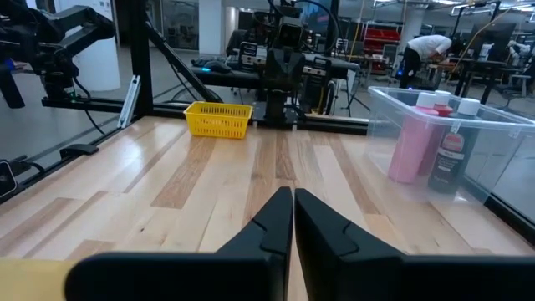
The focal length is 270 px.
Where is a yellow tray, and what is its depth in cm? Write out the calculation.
Location: (216, 119)
Edges: (186, 118), (248, 122)
Apparent size = sqrt((248 - 186)^2 + (122 - 118)^2) = 62 px
True size: about 14.1 cm
Distance = focal length * true size / apparent size = 270 * 14.1 / 62 = 61.4 cm
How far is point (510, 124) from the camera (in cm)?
37.2
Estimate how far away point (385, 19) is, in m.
3.963
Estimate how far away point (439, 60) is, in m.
3.519
